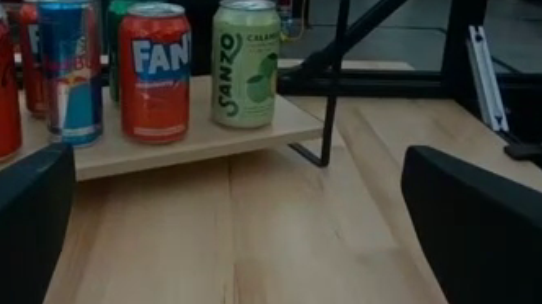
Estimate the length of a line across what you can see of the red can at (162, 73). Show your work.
True span ≈ 6.2 cm
Edges: (119, 73), (188, 73)
Span in pixels = 188 - 119 = 69 px
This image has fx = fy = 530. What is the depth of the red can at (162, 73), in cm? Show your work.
Depth = focal length * true span / span in pixels = 530 * 6.2 / 69 = 47.6 cm
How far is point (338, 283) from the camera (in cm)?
38.6
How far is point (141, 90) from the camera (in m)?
0.48
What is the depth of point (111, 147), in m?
0.49
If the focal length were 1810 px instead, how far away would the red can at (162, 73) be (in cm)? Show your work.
Depth = focal length * true span / span in pixels = 1810 * 6.2 / 69 = 162.6 cm
